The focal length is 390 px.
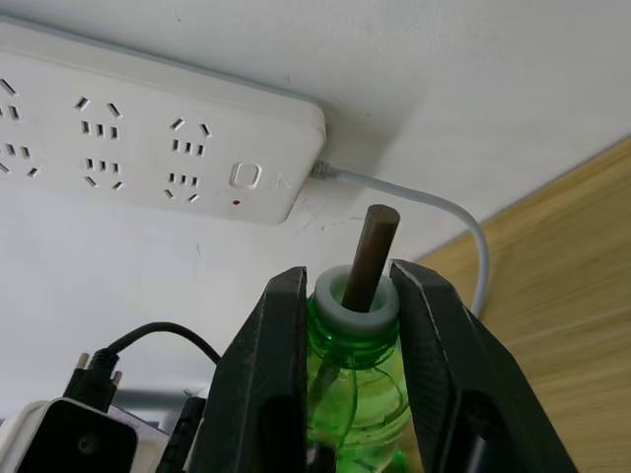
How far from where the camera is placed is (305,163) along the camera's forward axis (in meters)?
0.213

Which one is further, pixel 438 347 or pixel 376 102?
pixel 376 102

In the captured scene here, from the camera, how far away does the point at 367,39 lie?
0.605 ft

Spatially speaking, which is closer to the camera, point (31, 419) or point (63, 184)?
point (31, 419)

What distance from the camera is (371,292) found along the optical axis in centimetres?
8.9

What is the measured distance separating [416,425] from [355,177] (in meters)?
0.184

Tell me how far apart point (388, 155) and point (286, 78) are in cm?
8.6

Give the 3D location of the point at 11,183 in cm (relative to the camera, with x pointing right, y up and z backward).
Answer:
(-16.9, 2.9, -21.1)

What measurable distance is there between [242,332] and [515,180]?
265 millimetres

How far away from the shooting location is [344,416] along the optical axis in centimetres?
9.4

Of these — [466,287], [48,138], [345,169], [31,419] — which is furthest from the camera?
[466,287]

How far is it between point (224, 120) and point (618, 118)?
0.234 meters

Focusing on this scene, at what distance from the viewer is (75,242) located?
327 mm

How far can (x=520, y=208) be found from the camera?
30.1cm

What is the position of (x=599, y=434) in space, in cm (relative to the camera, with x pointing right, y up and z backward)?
(16.5, -11.4, -22.1)

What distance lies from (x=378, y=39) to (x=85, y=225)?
26.3 cm

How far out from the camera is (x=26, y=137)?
0.187 m

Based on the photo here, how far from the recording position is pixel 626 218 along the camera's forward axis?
0.239 metres

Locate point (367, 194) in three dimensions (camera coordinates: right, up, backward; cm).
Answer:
(3.8, 3.1, -28.8)

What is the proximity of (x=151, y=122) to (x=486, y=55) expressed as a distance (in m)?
0.170

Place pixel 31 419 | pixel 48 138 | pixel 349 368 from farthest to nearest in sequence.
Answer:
pixel 48 138, pixel 31 419, pixel 349 368

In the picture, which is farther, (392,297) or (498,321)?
(498,321)

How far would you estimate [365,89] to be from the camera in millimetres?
208
